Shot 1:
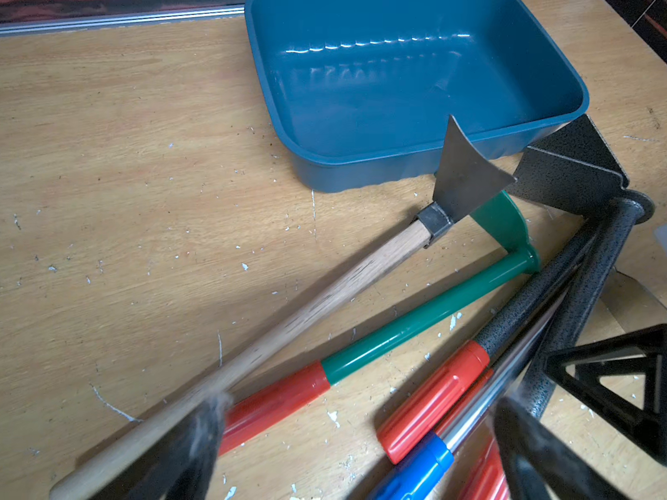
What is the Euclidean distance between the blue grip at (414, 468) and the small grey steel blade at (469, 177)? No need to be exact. Around 0.21 m, point to point.
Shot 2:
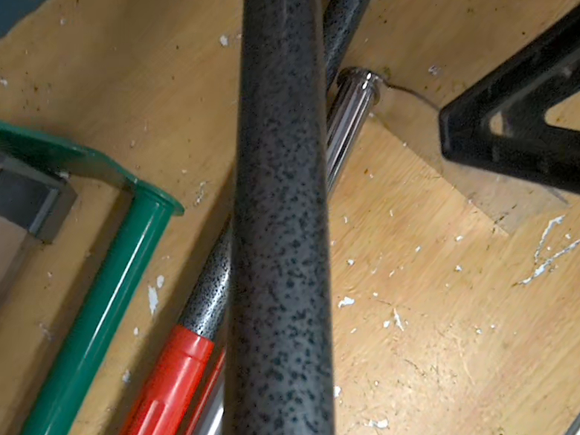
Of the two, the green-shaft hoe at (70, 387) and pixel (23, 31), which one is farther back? Probably pixel (23, 31).
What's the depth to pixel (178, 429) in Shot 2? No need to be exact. 0.25 m, roughly.
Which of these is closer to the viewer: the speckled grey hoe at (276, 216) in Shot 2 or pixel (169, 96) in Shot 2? The speckled grey hoe at (276, 216) in Shot 2 is closer.
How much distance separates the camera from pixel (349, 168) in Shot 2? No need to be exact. Roughly 0.31 m.
